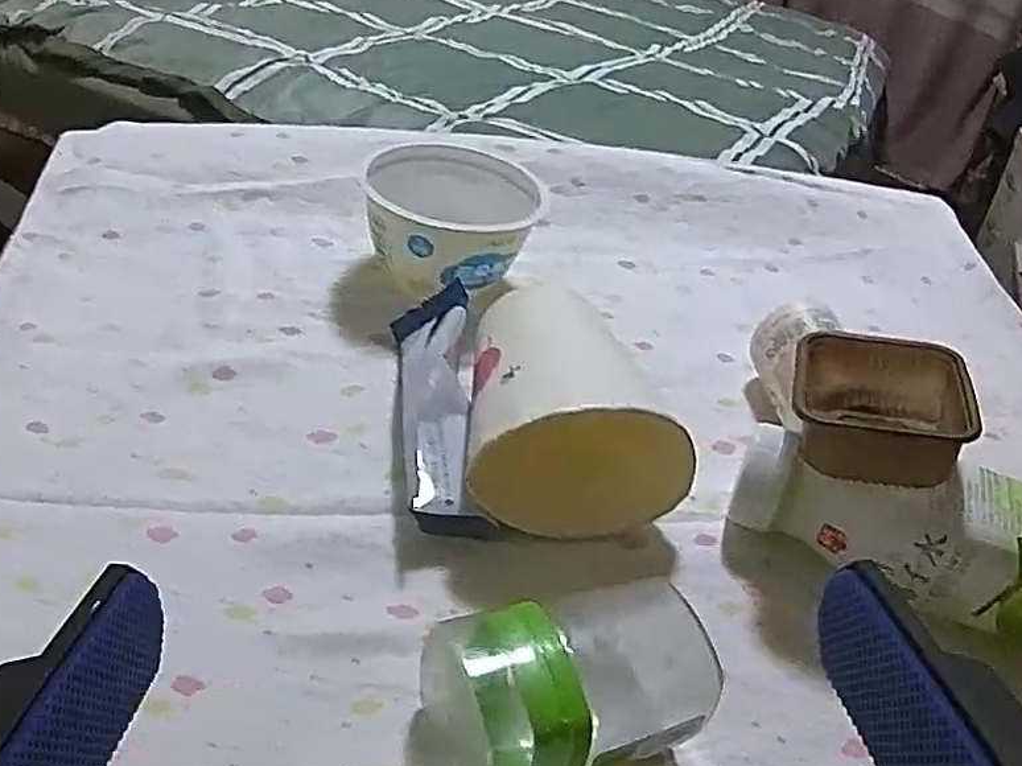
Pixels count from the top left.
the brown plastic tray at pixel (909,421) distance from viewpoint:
10 inches
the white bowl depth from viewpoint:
14 inches
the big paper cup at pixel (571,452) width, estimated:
3 inches
